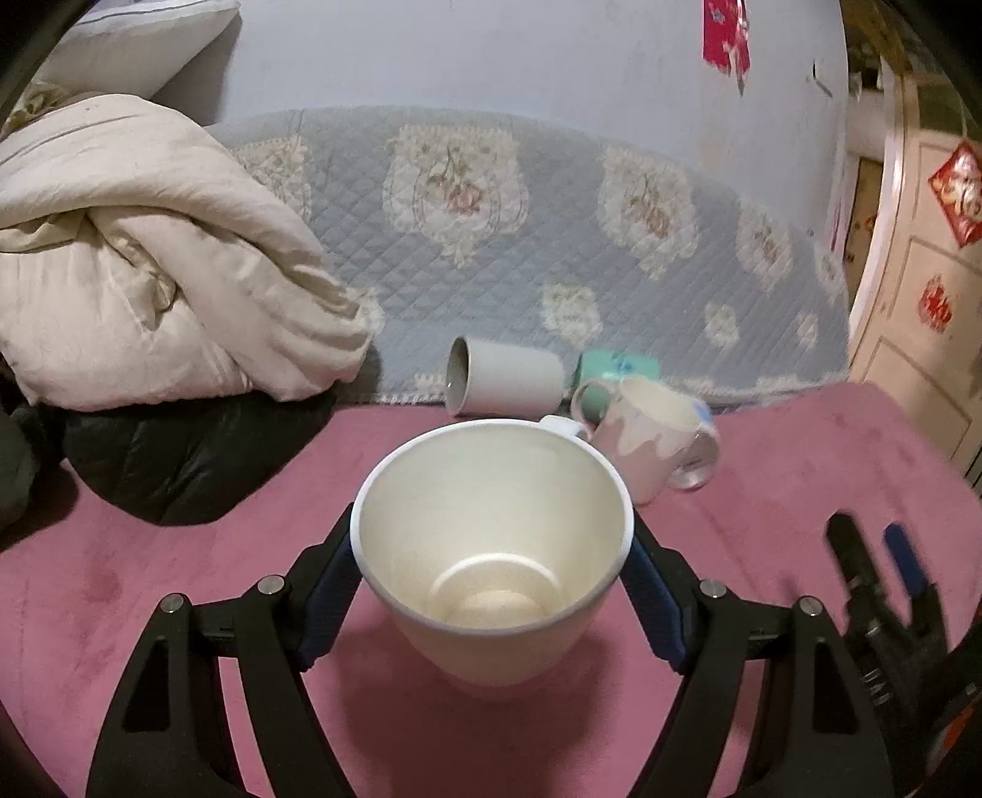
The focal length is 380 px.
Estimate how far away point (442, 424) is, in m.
0.371
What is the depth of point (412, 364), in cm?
43.7
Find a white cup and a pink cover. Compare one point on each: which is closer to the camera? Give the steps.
White cup: at (492, 378), depth ~ 35.7 cm
Pink cover: at (744, 533), depth ~ 30.9 cm
Depths: 30.9 < 35.7
Answer: pink cover
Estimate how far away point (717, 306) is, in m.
0.537
